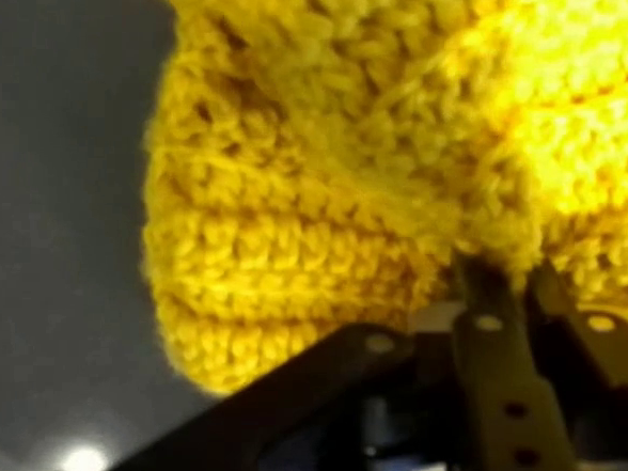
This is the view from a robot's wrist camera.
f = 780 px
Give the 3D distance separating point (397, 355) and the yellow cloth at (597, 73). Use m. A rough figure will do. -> 0.07 meters.
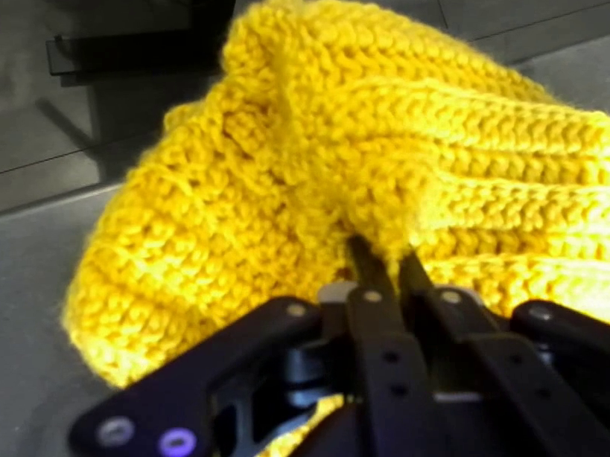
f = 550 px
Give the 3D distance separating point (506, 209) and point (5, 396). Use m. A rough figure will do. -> 0.18 meters.
